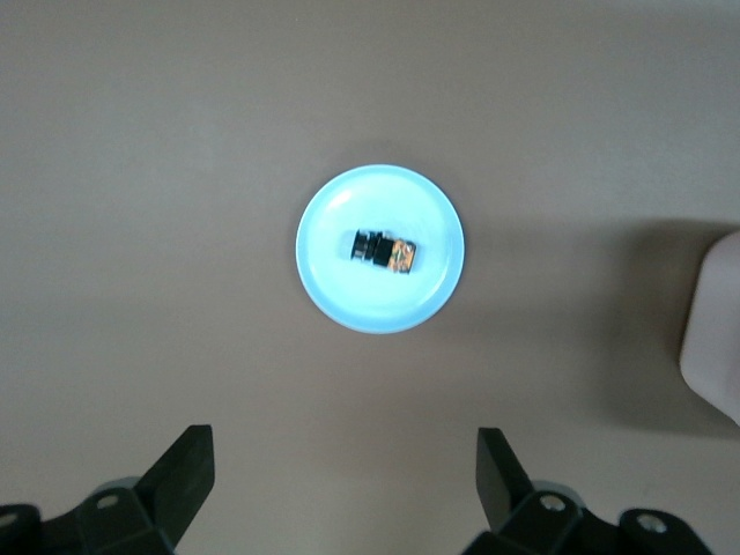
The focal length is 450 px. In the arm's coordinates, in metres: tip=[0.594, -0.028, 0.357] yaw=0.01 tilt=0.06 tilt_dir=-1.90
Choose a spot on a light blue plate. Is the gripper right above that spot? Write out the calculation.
Light blue plate: pixel (371, 300)
Spot straight below the gripper: (370, 292)
Error right in the image: about 0.001 m
Error up in the image: about -0.009 m
Image right, in the arm's axes = (cos(yaw), sin(yaw)) = (cos(0.01), sin(0.01)) = (1.000, 0.010)
Image up, in the arm's axes = (-sin(yaw), cos(yaw)) = (-0.010, 1.000)
Move = error right * image right + error up * image up = 0.001 * (1.000, 0.010) + (-0.009) * (-0.010, 1.000) = (0.001, -0.009) m
Target = tip + move = (0.594, -0.028) + (0.001, -0.009) = (0.595, -0.037) m
Length of the move = sqrt(0.001^2 + (-0.009)^2) = 0.009 m
Lined up (within 0.02 m)? 0.009 < 0.02, so yes
